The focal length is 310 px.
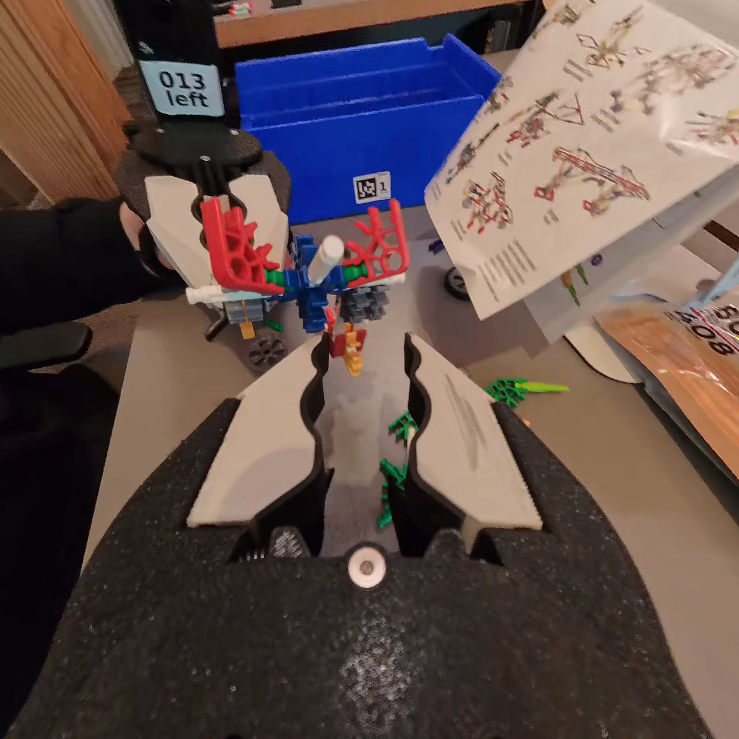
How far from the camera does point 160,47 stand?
0.166m

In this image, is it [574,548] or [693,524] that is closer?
[574,548]

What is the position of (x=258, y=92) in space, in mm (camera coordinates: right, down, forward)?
(-147, -364, 408)

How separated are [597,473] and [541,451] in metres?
0.169

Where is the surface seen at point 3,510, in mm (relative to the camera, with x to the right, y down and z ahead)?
(-266, 102, 225)

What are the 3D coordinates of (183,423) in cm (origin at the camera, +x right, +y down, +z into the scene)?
(-14.4, 4.2, 24.0)

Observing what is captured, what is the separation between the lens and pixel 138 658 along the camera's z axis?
42 mm

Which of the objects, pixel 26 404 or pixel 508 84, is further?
pixel 26 404

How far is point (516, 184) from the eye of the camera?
0.179m

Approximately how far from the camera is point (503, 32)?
2.696 ft

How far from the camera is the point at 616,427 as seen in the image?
21.6 cm

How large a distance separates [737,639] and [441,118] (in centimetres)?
41.6

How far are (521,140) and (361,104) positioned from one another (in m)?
0.361

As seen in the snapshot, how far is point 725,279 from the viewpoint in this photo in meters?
0.223

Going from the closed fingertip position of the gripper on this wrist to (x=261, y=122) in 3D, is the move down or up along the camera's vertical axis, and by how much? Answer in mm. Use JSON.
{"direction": "up", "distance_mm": 328}

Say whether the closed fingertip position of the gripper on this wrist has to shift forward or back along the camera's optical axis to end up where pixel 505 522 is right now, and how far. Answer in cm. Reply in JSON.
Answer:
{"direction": "back", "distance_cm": 9.0}

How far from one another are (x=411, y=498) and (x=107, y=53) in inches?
193.27

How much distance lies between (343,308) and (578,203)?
129 millimetres

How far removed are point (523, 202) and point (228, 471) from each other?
0.195 metres

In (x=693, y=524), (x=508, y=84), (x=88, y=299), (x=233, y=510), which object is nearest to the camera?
(x=233, y=510)

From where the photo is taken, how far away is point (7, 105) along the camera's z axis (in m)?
0.494

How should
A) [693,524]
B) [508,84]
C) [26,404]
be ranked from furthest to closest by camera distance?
[26,404] → [508,84] → [693,524]

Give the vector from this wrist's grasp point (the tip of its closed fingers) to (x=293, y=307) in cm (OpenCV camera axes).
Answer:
(-7.4, -4.5, 14.8)

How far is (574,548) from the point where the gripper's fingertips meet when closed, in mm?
113

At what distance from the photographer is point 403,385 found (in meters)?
0.246

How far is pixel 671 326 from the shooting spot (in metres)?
0.242

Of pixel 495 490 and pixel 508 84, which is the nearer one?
pixel 495 490
